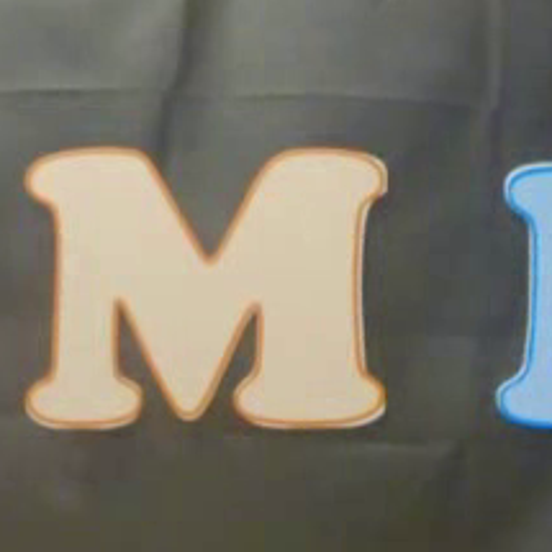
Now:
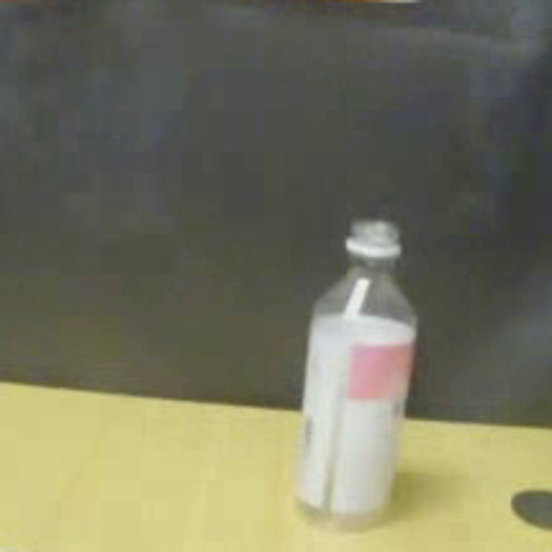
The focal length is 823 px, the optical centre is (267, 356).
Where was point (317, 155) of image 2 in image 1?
[296, 533]
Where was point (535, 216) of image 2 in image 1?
out of view
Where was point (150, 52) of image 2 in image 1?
[175, 466]
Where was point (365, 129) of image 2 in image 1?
[329, 514]
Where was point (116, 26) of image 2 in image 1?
[149, 447]
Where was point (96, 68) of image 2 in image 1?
[135, 476]
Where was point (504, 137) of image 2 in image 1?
[426, 509]
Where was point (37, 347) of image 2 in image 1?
out of view
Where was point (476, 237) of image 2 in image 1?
out of view
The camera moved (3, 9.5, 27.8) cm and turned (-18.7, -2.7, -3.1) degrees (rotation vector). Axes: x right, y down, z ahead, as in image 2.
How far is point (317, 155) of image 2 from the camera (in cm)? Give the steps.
In image 1: (296, 533)
Lens distortion: too large to triangulate
Depth by eye ~ 57.8 cm
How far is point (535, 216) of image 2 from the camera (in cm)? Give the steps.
In image 1: out of view, so can't triangulate
Depth by eye ~ 58.1 cm
